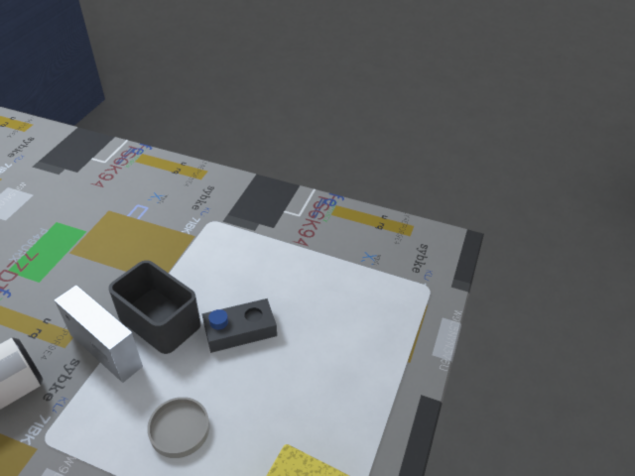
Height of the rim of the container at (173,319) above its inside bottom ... 4.5 centimetres
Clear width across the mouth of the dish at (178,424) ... 5.1 centimetres
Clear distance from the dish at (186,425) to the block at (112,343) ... 5.1 centimetres
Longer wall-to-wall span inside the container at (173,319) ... 7.5 centimetres
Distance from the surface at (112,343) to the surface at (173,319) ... 6.2 centimetres
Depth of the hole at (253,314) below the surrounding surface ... 0.6 centimetres
